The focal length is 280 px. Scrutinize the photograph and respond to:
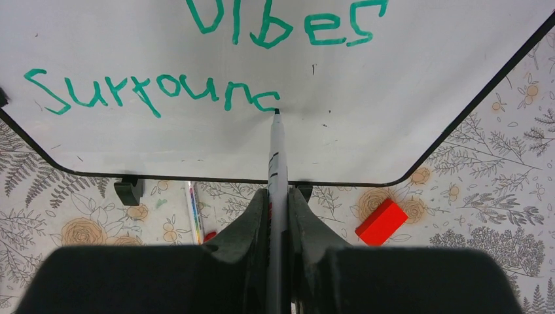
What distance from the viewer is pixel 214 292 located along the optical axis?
0.149 feet

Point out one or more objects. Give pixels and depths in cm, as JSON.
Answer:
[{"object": "white marker", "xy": [276, 157], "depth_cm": 14.5}]

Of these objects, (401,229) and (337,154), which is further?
(401,229)

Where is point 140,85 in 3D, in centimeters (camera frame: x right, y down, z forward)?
(-7.9, -4.2, 15.8)

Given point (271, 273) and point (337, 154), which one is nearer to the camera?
point (271, 273)

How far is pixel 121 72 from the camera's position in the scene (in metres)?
0.150

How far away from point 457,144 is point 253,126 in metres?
0.230

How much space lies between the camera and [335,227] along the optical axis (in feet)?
0.964

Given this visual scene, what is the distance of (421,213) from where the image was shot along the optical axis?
0.303 meters

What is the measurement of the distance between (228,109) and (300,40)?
6.3cm

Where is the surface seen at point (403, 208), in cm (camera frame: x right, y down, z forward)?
(13.1, 5.1, 29.9)

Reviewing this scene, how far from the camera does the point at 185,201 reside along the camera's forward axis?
0.889 feet

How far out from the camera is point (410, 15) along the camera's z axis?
0.127m

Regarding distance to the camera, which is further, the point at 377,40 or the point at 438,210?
the point at 438,210

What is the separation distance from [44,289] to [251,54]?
0.430 feet

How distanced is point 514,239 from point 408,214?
137 millimetres

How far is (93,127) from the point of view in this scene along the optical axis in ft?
0.612

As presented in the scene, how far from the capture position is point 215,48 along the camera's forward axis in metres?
0.139
